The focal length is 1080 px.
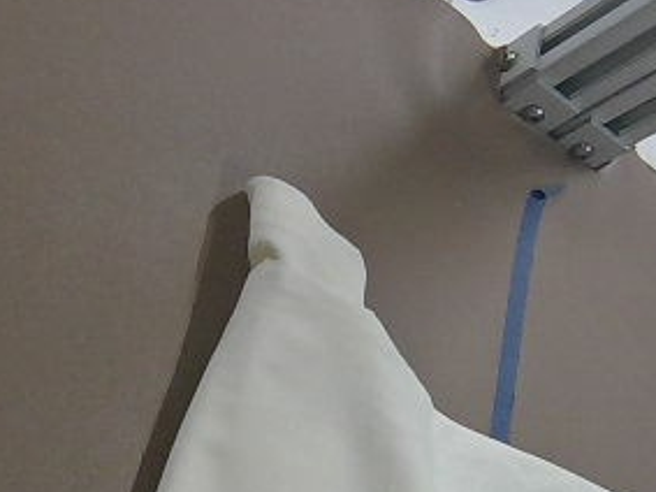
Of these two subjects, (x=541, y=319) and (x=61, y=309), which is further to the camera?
(x=541, y=319)

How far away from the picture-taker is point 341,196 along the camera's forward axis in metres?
0.409

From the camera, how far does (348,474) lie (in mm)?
364

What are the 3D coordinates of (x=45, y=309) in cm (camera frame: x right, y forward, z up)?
(-8.4, 31.8, -1.9)

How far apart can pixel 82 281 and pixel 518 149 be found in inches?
8.94

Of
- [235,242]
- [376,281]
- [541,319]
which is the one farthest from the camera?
[541,319]

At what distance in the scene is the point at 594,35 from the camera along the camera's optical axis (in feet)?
1.454

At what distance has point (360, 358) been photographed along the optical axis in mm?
374

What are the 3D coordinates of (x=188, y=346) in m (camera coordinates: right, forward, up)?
(-0.045, 0.344, -0.032)

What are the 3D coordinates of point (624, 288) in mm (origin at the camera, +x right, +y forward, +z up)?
(136, 496, -20)

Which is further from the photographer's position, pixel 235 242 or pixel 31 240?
pixel 235 242

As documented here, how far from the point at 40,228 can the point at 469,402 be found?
0.177 m

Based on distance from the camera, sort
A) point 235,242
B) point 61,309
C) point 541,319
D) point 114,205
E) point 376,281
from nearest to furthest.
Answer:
point 61,309 < point 114,205 < point 235,242 < point 376,281 < point 541,319

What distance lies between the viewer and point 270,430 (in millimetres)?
351

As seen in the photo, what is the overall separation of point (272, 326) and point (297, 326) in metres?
0.012

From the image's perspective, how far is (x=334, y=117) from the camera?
421mm

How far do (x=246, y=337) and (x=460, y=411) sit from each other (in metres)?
0.103

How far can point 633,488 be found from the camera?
45.2cm

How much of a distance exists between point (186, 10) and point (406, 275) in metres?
0.127

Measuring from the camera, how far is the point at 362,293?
0.372 m

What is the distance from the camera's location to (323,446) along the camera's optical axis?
0.362 metres

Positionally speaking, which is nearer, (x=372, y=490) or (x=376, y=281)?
(x=372, y=490)

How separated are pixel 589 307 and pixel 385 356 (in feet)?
0.456
